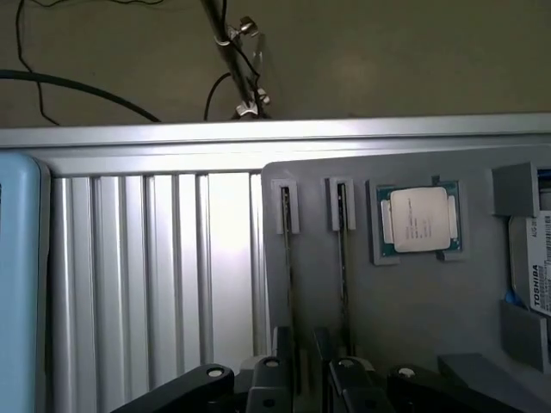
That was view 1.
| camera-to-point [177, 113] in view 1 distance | 1.114 metres. |
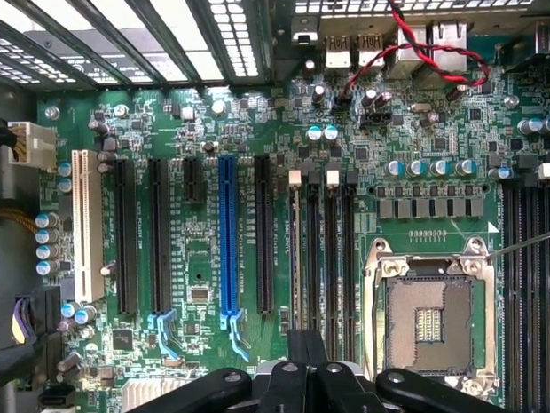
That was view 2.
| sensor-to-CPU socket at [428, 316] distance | 0.202 metres. |
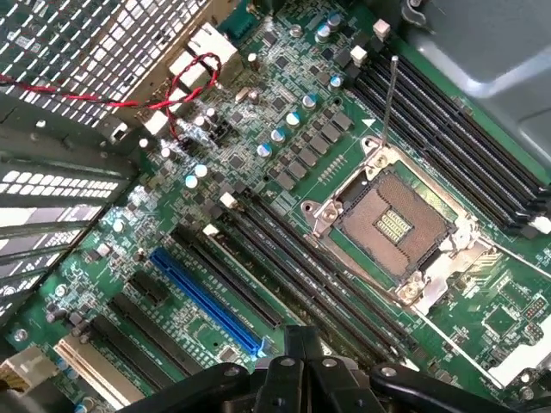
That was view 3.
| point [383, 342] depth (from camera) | 0.214 metres. |
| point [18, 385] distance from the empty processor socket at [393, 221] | 0.247 metres. |
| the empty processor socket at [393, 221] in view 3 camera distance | 0.215 metres. |
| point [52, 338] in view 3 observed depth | 0.225 metres. |
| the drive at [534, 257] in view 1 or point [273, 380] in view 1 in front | Point [273, 380] in view 1. |
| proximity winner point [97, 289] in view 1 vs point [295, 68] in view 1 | Point [97, 289] in view 1. |
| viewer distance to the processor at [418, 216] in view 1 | 0.224 metres. |
